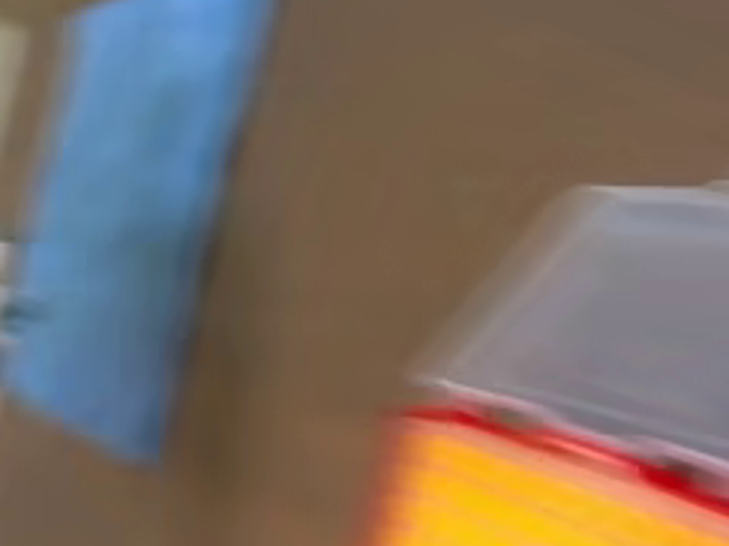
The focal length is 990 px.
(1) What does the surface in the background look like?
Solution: A plain brown surface
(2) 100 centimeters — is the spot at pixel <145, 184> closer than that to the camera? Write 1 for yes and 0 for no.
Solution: 1
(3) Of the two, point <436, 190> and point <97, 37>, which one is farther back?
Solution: Point <97, 37>
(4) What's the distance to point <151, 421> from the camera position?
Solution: 54.2 centimeters
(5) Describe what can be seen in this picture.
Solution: The picture is blurry and shows a plain brown surface. A long blue item lies on the left, and at the lower right there is a greyish, see-through-looking part next to a yellow-orange area with a red edge.
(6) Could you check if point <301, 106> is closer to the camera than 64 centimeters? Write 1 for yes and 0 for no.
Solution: 1
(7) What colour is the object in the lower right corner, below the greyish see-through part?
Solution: Yellow-orange with a red edge
